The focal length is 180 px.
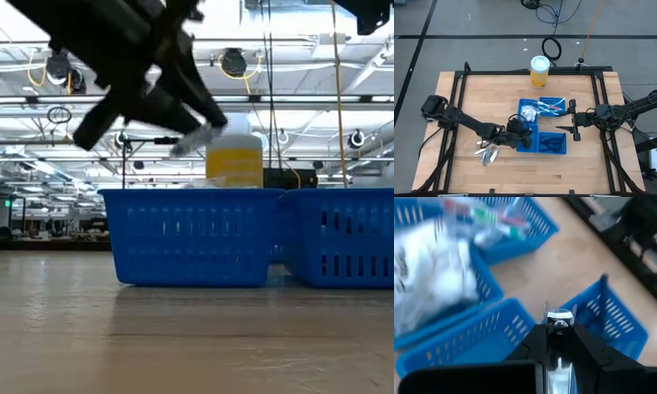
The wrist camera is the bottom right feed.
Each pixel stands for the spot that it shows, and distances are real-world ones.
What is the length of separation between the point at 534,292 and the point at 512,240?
0.275ft

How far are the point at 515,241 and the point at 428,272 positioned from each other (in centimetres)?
13.1

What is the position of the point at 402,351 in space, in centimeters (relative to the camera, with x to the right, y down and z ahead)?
(-11.7, 5.4, 18.0)

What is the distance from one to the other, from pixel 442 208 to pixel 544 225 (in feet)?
0.536

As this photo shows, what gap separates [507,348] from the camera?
217 millimetres

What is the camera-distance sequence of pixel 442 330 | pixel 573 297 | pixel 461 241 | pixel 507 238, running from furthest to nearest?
1. pixel 573 297
2. pixel 507 238
3. pixel 461 241
4. pixel 442 330

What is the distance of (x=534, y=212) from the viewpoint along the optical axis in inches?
12.34

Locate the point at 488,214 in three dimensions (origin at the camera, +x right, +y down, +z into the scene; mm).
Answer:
(-42, -93, 208)

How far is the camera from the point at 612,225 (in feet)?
1.496

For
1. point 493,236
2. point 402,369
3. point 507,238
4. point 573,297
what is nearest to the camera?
point 402,369

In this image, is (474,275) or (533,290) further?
(533,290)

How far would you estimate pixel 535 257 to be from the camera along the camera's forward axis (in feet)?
1.063

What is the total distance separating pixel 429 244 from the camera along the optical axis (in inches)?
5.78

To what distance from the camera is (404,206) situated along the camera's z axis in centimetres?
20.7

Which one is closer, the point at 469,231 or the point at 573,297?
the point at 469,231

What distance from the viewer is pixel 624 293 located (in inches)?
15.02

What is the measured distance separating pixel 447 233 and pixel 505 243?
0.086m

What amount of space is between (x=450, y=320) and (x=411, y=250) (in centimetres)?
6.2

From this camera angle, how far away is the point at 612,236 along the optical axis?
0.447 m

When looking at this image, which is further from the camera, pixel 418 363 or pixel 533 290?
pixel 533 290

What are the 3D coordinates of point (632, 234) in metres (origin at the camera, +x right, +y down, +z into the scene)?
(0.276, -0.157, 0.432)

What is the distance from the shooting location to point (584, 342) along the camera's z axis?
0.245 feet

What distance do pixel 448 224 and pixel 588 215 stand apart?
41.5 cm
